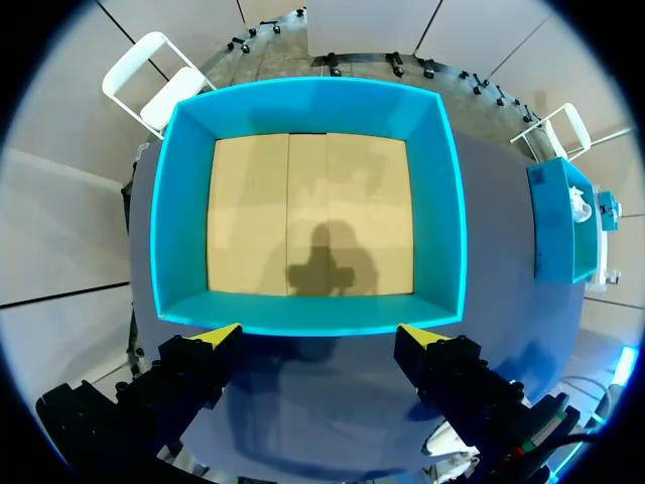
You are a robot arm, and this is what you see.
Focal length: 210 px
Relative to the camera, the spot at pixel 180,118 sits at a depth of 21.6cm.
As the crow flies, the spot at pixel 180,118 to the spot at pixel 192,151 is 6.3cm.
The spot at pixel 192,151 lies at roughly 26.8cm from the camera.
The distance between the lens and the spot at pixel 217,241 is 33.6cm.
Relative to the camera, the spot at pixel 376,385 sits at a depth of 34.1cm.
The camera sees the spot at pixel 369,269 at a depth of 33.7cm.
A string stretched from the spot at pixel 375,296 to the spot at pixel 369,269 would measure 4.5cm.
